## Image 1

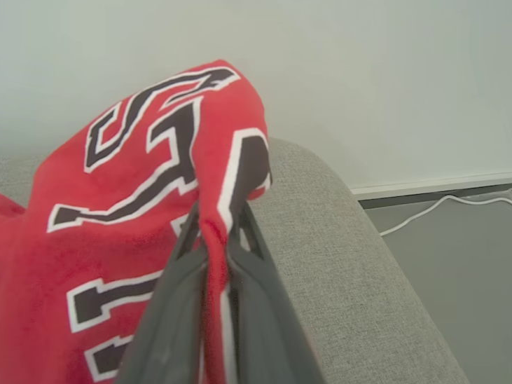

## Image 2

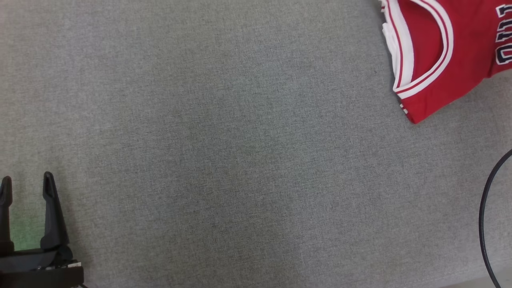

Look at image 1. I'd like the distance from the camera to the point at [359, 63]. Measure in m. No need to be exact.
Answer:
Measured from the camera, the point at [359, 63] is 0.49 m away.
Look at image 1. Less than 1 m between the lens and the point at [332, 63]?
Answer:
yes
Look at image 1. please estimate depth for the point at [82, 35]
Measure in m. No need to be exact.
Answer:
The point at [82, 35] is at a depth of 0.33 m.
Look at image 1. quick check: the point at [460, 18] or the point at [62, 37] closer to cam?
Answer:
Comparing the point at [460, 18] with the point at [62, 37], the nearer to the camera is the point at [62, 37].
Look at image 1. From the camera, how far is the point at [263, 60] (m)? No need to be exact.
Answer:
The estimated depth of the point at [263, 60] from the camera is 0.43 m.
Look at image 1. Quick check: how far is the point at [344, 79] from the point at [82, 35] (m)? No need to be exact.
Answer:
A string stretched from the point at [344, 79] to the point at [82, 35] would measure 0.35 m.
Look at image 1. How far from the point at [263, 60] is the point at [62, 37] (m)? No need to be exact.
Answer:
From the point at [62, 37] to the point at [263, 60] it is 0.23 m.
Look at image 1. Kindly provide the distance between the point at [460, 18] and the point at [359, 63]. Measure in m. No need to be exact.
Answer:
The straight-line distance between the point at [460, 18] and the point at [359, 63] is 0.15 m.
